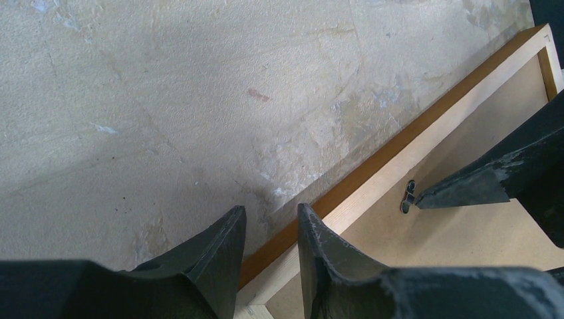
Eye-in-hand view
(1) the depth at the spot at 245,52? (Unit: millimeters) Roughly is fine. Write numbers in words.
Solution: One hundred forty-nine millimetres.
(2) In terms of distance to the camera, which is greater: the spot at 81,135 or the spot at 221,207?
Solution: The spot at 221,207.
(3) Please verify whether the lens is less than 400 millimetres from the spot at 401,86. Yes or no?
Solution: Yes.
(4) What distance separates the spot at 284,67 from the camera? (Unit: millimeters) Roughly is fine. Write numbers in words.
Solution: One hundred fifty-nine millimetres.
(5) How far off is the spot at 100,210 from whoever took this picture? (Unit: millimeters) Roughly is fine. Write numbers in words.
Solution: One hundred twenty-four millimetres.
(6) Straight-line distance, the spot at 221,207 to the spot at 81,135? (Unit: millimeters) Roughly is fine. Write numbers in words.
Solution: Sixty-nine millimetres.
